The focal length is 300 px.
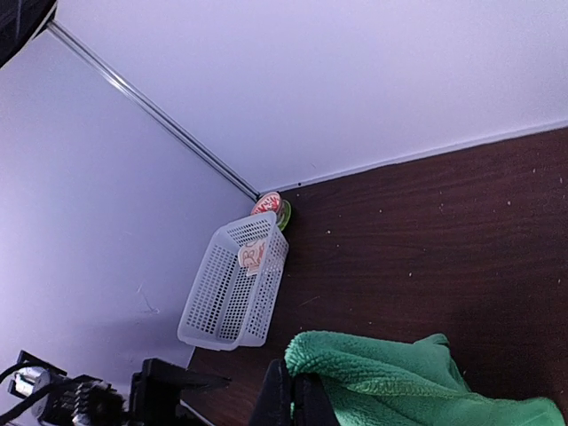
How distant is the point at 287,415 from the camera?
2.45 inches

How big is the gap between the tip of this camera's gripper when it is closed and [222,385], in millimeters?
188

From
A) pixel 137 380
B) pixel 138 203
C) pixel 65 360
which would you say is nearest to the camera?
pixel 137 380

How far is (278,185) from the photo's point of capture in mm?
994

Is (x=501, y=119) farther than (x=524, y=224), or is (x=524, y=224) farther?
(x=501, y=119)

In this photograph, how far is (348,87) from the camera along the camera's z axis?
593 mm

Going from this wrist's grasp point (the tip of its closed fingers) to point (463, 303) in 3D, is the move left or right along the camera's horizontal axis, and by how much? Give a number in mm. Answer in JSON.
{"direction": "right", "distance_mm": 276}

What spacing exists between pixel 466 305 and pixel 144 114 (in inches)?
38.03

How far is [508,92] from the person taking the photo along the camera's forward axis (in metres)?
0.440

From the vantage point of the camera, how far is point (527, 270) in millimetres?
356

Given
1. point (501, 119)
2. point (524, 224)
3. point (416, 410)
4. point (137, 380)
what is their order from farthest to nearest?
point (501, 119), point (524, 224), point (137, 380), point (416, 410)

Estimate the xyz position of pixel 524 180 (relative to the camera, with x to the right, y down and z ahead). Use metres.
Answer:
(0.433, -0.056, 0.431)

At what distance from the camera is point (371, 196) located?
0.685 metres

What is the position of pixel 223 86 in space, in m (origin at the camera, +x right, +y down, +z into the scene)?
(-0.165, -0.315, 0.706)

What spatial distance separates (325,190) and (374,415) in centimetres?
74.2

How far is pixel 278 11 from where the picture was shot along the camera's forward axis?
1.608 feet

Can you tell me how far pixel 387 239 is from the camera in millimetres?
586

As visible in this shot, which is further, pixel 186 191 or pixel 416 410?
pixel 186 191

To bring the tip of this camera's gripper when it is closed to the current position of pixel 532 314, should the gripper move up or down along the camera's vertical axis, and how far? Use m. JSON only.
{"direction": "down", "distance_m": 0.095}

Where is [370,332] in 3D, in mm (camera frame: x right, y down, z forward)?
(146, 215, 493)

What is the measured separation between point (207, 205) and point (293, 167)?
0.315 metres

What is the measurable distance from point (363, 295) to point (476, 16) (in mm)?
547

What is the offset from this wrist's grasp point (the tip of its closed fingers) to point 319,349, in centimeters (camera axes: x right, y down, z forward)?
(0.8, -1.1, -0.5)

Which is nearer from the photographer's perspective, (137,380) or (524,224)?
(137,380)

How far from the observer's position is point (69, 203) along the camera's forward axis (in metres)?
0.646

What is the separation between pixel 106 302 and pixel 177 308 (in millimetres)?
224

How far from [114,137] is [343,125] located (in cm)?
64.4
